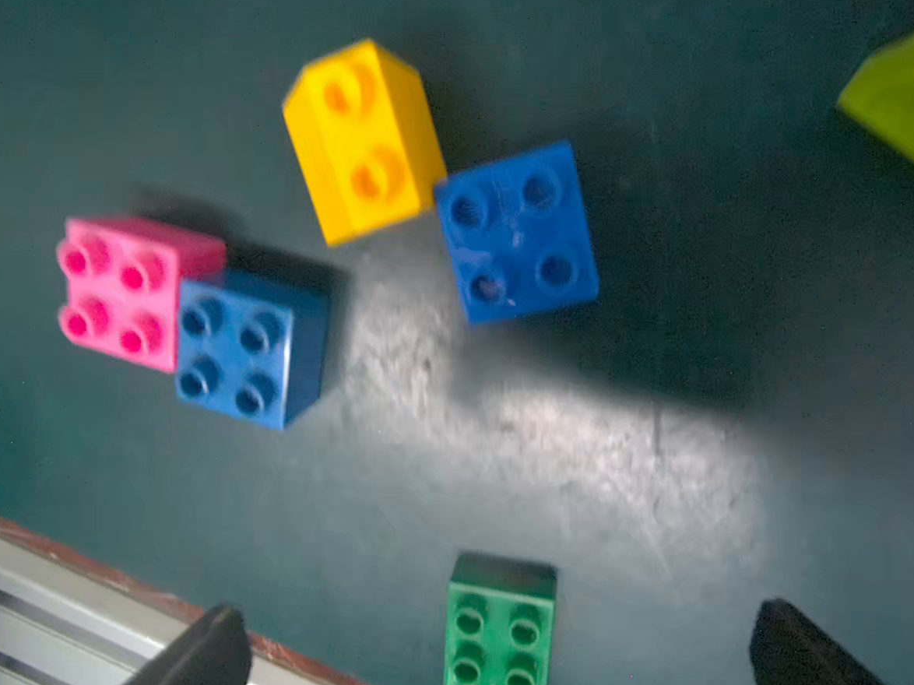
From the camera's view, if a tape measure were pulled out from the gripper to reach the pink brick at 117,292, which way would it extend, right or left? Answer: Left
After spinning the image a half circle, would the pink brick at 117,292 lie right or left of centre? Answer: Right
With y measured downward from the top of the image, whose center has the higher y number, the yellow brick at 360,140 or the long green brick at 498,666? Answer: The long green brick
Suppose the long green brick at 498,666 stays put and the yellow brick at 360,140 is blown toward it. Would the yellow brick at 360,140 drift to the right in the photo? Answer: Yes
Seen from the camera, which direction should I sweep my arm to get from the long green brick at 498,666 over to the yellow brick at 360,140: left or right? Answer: Left
